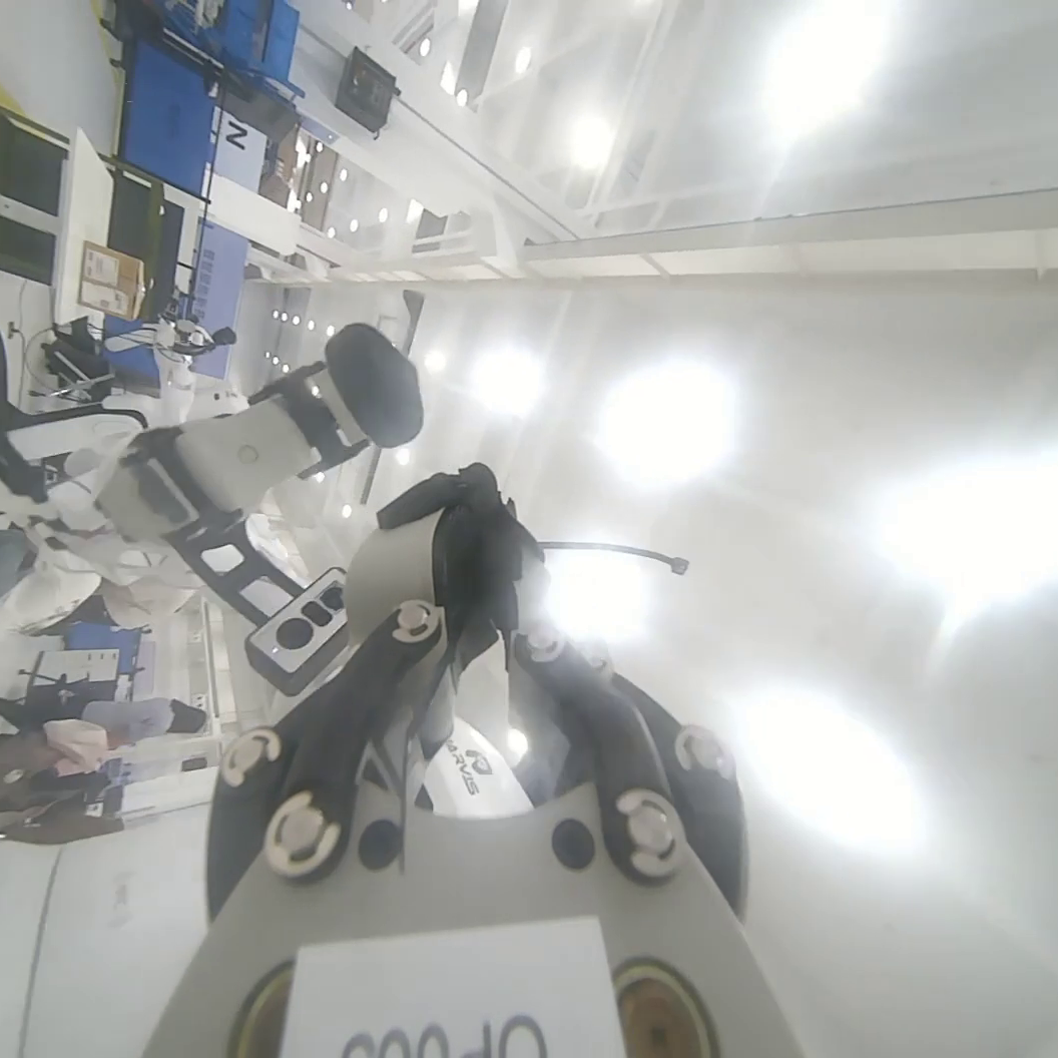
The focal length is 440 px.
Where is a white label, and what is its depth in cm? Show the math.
Position in the image: (532, 990)
Edges: (293, 988), (612, 988)
Span in the image = 612 - 293 = 319 px
Actual span: about 3.6 cm
Distance = focal length * actual span / span in the image = 440 * 3.6 / 319 = 5.0 cm
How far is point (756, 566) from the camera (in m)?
2.255
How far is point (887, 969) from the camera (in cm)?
168.8
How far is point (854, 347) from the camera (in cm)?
204.1
